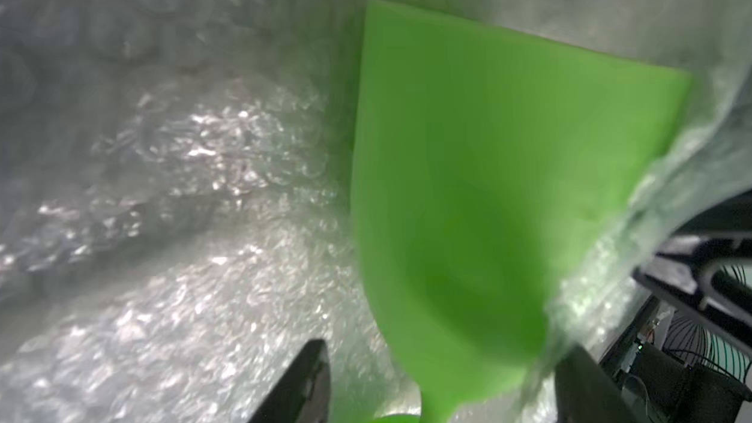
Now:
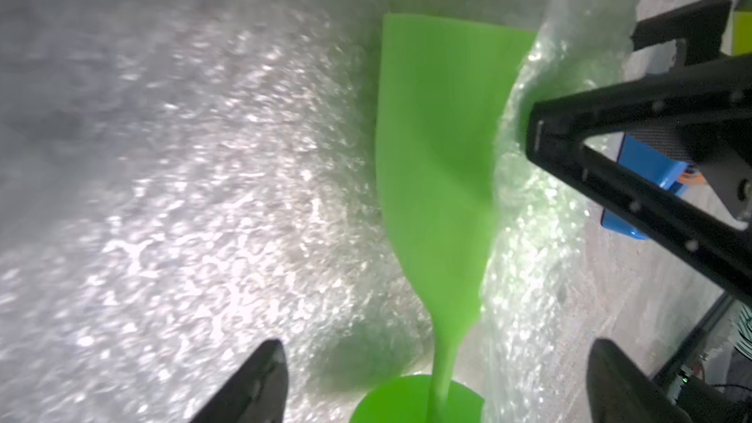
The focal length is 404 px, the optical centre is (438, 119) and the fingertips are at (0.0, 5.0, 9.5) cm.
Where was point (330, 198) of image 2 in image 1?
[286, 246]
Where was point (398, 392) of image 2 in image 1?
out of view
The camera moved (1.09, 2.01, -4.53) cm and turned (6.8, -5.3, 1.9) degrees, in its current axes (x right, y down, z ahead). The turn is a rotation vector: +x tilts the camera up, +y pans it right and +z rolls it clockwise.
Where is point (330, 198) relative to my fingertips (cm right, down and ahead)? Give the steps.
Match in image 1: (286, 246)
Lens distortion: small
With the camera's turn undone = (286, 246) rotated by (-6.8, 5.3, -1.9) degrees = (327, 301)
Shift in y = 301 - 198 = 103 px
Pixels from centre = 301 - 119 = 182 px
Depth = (focal length * move down - pixels from centre * move ahead) / shift = (404 * 2.01 - 182 * (-4.53)) / 103 = (812.04 - (-824.46)) / 103 = 1636.5 / 103 = 15.9 cm
Right of the camera ~ -4.3 cm
Down from the camera ~ 2.9 cm
Offset = (right, down, depth) - fingertips = (-4.3, 2.9, 15.9) - (0.0, 5.0, 9.5) = (-4.3, -2.1, 6.4) cm
Between the fingers? no
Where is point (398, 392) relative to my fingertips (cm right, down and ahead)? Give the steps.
Match in image 1: out of view, so can't triangulate
Depth by eye ~ 17.7 cm
Right of the camera ~ -1.8 cm
Down from the camera ~ 11.2 cm
Offset = (right, down, depth) - fingertips = (-1.8, 11.2, 17.7) - (0.0, 5.0, 9.5) = (-1.8, 6.2, 8.2) cm
Between the fingers? no
